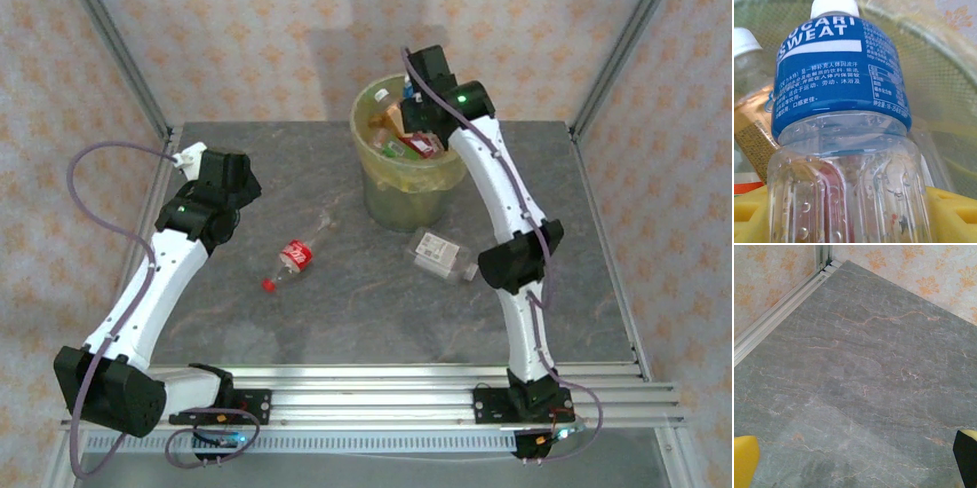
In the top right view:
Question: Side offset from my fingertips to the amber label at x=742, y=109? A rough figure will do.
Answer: left: 7 cm

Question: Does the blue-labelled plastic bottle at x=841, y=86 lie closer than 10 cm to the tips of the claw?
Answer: yes

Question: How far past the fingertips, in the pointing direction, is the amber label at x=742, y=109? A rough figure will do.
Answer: 4 cm

